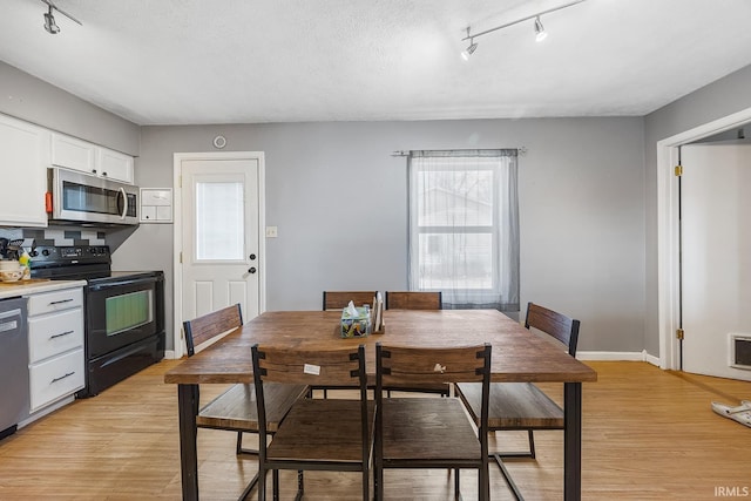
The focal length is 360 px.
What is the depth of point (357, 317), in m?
1.756
